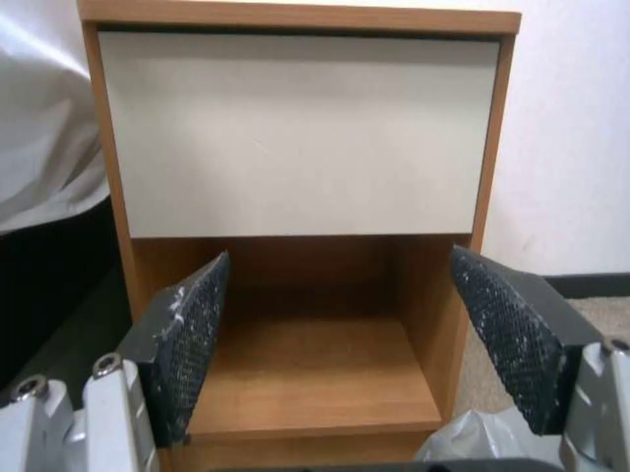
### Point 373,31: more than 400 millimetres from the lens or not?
No.

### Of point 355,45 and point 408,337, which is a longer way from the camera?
Point 408,337.

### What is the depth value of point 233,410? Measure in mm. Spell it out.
Four hundred fifty-three millimetres.

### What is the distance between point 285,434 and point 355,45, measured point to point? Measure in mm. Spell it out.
Three hundred seventy-three millimetres.

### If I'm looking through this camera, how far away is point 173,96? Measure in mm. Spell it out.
Two hundred ninety-eight millimetres.

